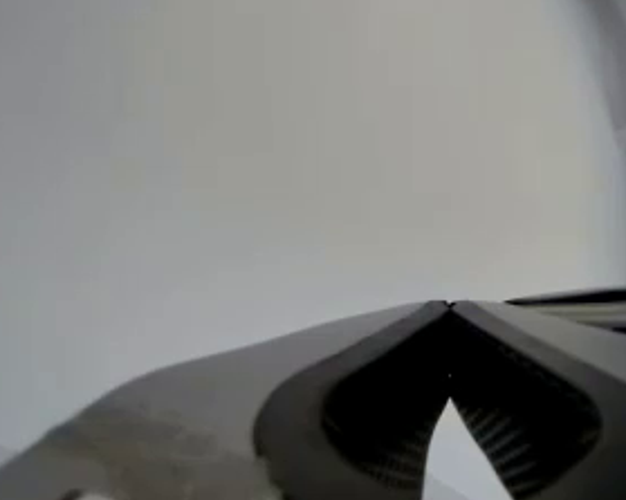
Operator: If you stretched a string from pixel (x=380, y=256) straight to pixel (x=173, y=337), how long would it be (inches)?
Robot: ~15.5 in
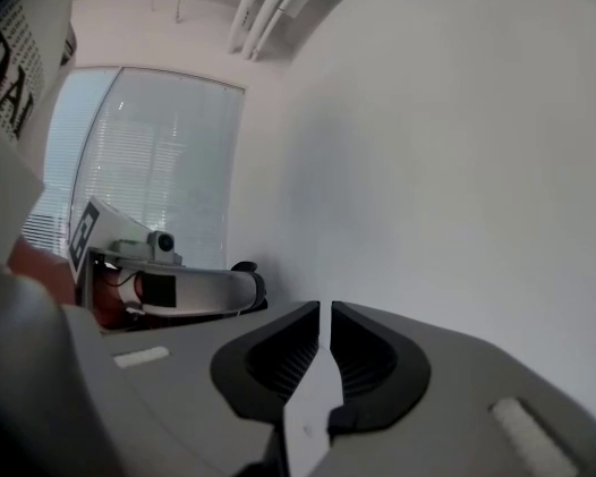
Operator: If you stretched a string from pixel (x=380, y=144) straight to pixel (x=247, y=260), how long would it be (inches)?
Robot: ~43.1 in
